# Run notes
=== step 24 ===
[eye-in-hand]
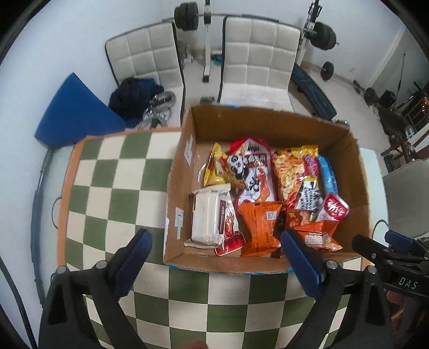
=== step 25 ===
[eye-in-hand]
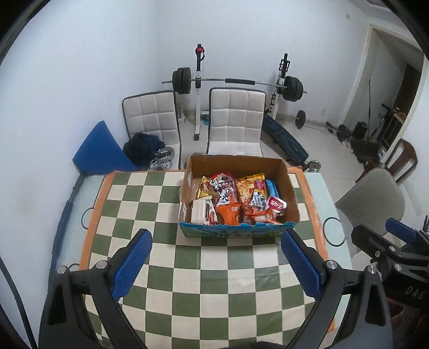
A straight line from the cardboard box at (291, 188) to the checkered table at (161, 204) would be 44.5 centimeters long.
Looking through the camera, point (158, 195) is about 58.2 centimeters away.
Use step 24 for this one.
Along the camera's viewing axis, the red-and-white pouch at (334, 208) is 25.6 centimeters out.
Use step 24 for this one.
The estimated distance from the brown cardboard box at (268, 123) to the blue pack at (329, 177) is 17.5 centimeters.
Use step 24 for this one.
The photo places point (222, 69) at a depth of 74.9 centimeters.
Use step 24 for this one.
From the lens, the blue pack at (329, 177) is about 29.4 centimeters away.
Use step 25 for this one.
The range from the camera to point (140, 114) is 102.7 centimeters.
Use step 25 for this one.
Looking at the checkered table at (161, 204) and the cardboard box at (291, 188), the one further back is the checkered table.
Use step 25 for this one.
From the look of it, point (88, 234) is 45.9 centimeters from the camera.
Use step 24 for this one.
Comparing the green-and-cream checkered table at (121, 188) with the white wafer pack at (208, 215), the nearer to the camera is the white wafer pack.
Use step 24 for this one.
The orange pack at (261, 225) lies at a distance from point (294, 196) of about 8.5 centimeters.
